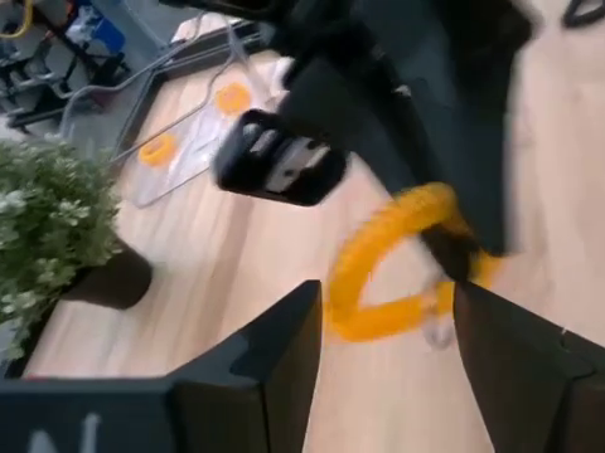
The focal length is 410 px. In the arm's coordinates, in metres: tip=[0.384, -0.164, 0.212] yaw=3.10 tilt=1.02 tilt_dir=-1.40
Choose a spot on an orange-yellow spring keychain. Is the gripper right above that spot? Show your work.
Orange-yellow spring keychain: pixel (421, 209)
Where the gripper would land: (405, 324)
Error right in the image ≈ 0.013 m
Error up in the image ≈ 0.018 m
Image right, in the arm's axes = (cos(yaw), sin(yaw)) = (cos(3.10), sin(3.10)) = (-0.999, 0.042)
Image up, in the arm's axes = (-sin(yaw), cos(yaw)) = (-0.042, -0.999)
Move = error right × image right + error up × image up = 0.013 × (-0.999, 0.042) + 0.018 × (-0.042, -0.999) = (-0.014, -0.017) m
Target = tip + move = (0.384, -0.164) + (-0.014, -0.017) = (0.370, -0.181) m
Length of the move = √((-0.014)² + (-0.017)²) = 0.022 m
Lined up (within 0.02 m)? 0.022 ≥ 0.02, so no
